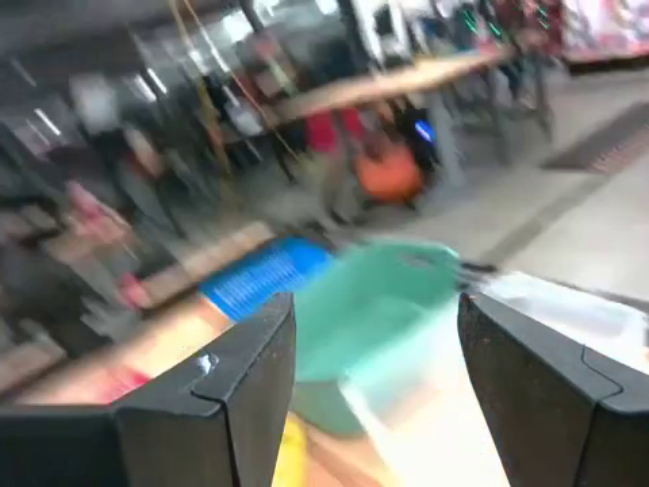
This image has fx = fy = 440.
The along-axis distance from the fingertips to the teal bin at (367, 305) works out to 33.1 cm.
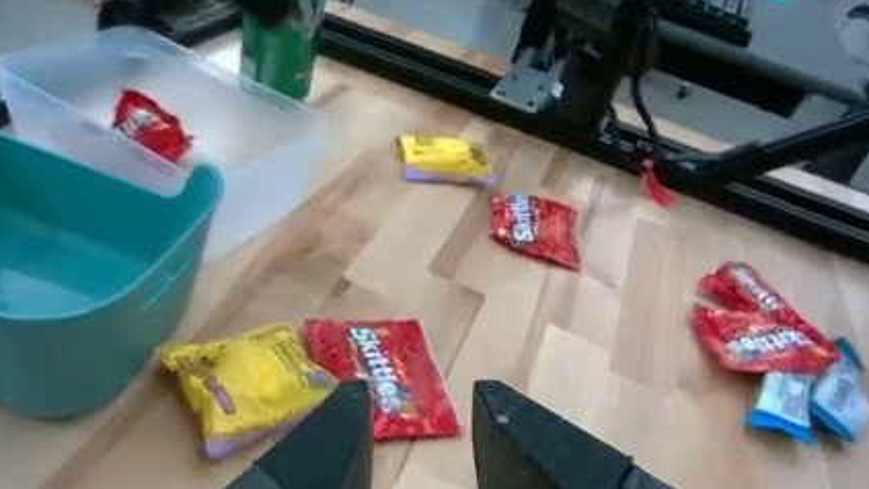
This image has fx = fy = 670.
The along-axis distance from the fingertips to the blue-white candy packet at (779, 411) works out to 24.9 cm.
